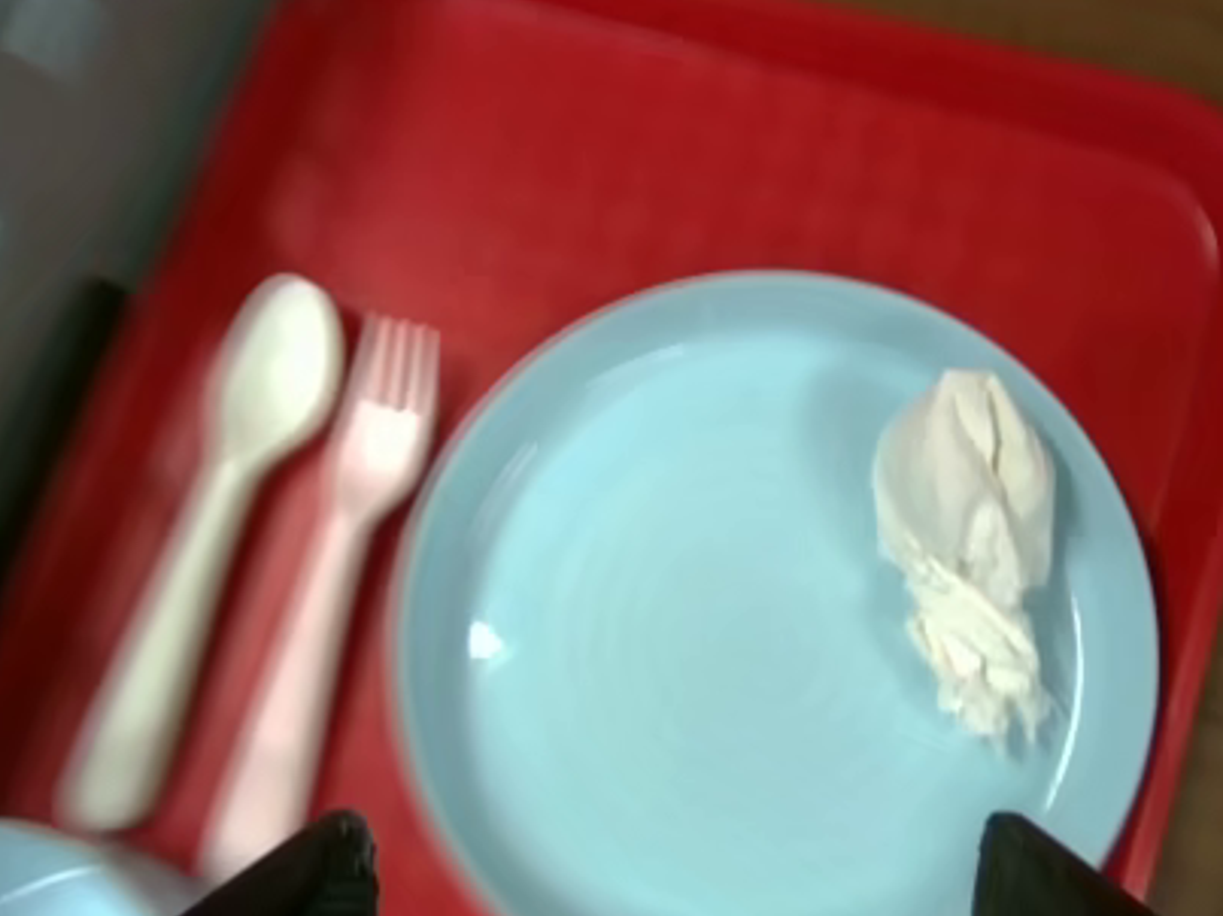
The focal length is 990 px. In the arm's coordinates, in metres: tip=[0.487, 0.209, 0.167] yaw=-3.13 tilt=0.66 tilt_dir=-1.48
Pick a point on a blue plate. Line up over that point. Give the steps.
Blue plate: pixel (705, 787)
Going straight down, the gripper lands at: (717, 774)
Offset right in the picture ≈ -0.004 m
Offset up in the picture ≈ -0.003 m
Picture right, in the arm's axes = (cos(yaw), sin(yaw)) = (cos(-3.13), sin(-3.13)) = (-1.000, -0.012)
Picture up, in the arm's axes = (-sin(yaw), cos(yaw)) = (0.012, -1.000)
Move = offset right × picture right + offset up × picture up = -0.004 × (-1.000, -0.012) + (-0.003) × (0.012, -1.000) = (0.004, 0.003) m
Target = tip + move = (0.487, 0.209) + (0.004, 0.003) = (0.491, 0.212) m
Distance to move = √(0.004² + 0.003²) = 0.005 m
Lined up before moving (within 0.02 m)? 0.005 < 0.02, so yes
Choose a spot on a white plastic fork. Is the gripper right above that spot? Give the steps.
White plastic fork: pixel (374, 456)
Going straight down, the gripper lands at: (717, 774)
Offset right in the picture ≈ -0.096 m
Offset up in the picture ≈ 0.086 m
Picture right, in the arm's axes = (cos(yaw), sin(yaw)) = (cos(-3.13), sin(-3.13)) = (-1.000, -0.012)
Picture up, in the arm's axes = (-sin(yaw), cos(yaw)) = (0.012, -1.000)
Move = offset right × picture right + offset up × picture up = -0.096 × (-1.000, -0.012) + 0.086 × (0.012, -1.000) = (0.097, -0.085) m
Target = tip + move = (0.487, 0.209) + (0.097, -0.085) = (0.584, 0.124) m
Distance to move = √(0.097² + (-0.085)²) = 0.129 m
Lined up (within 0.02 m)? 0.129 ≥ 0.02, so no
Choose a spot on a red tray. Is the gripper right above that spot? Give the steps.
Red tray: pixel (538, 134)
Going straight down, the gripper lands at: (717, 774)
Offset right in the picture ≈ -0.054 m
Offset up in the picture ≈ 0.188 m
Picture right, in the arm's axes = (cos(yaw), sin(yaw)) = (cos(-3.13), sin(-3.13)) = (-1.000, -0.012)
Picture up, in the arm's axes = (-sin(yaw), cos(yaw)) = (0.012, -1.000)
Move = offset right × picture right + offset up × picture up = -0.054 × (-1.000, -0.012) + 0.188 × (0.012, -1.000) = (0.056, -0.187) m
Target = tip + move = (0.487, 0.209) + (0.056, -0.187) = (0.543, 0.022) m
Distance to move = √(0.056² + (-0.187)²) = 0.195 m
Lined up (within 0.02 m)? 0.195 ≥ 0.02, so no
